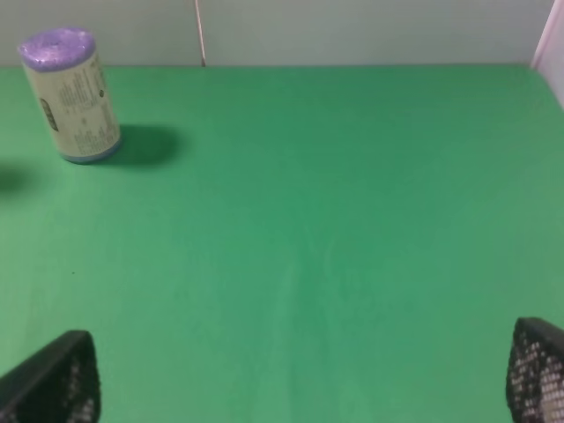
* **the spot at (472, 190) depth estimate (inches):** 19
* **measured depth of the spot at (466, 54) (inches):** 25
* **depth at the spot at (458, 86) (inches):** 24
* **deeper object, the spot at (496, 22) vs the spot at (556, 176):** spot at (496, 22)
